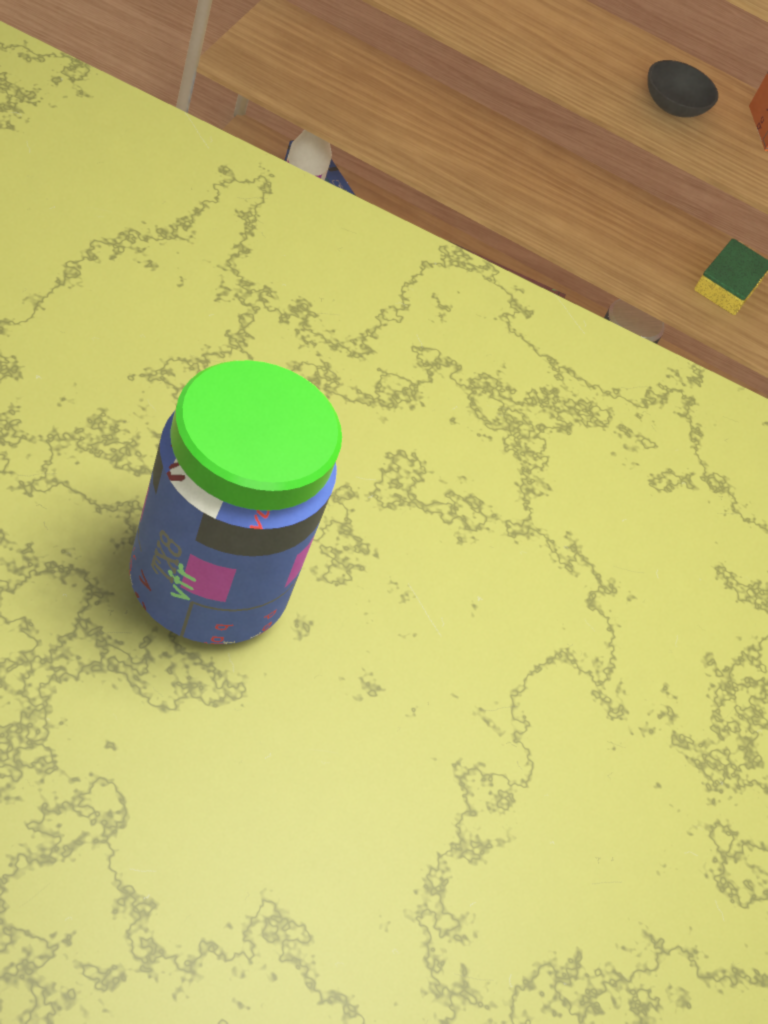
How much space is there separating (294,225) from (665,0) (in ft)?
6.892

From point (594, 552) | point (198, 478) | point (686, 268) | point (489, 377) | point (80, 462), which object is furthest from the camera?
point (686, 268)

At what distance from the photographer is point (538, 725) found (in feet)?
2.024

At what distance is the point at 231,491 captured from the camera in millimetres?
526

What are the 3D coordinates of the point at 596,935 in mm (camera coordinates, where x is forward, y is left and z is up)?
(568, -76, -152)

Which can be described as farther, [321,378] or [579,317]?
[579,317]

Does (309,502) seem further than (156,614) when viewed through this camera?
No

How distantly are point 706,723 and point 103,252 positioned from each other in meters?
0.334

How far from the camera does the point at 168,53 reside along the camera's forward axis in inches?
87.12

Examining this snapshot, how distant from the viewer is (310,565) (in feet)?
2.081

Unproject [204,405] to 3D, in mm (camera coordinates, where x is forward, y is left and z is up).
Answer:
(537, 61, 36)

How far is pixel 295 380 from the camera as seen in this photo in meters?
0.556

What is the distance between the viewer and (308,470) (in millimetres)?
532

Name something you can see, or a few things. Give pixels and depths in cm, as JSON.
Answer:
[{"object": "jar", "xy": [234, 501], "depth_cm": 53.0}]

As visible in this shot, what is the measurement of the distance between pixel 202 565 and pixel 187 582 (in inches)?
0.54

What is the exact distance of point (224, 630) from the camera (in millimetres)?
586

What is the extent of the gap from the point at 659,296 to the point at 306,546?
1.365 meters

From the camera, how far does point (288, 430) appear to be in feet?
1.774
